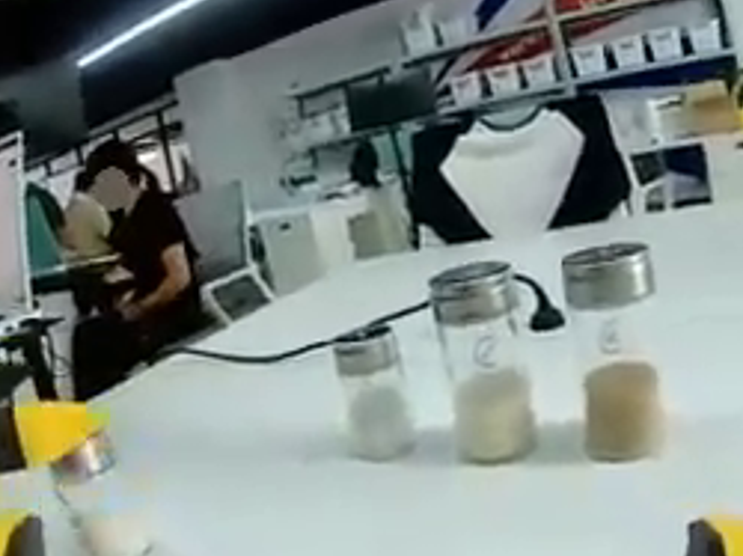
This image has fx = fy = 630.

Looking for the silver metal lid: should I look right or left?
right
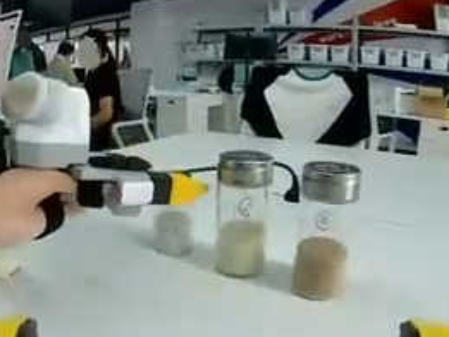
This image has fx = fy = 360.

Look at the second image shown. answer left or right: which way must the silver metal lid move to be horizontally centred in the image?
left
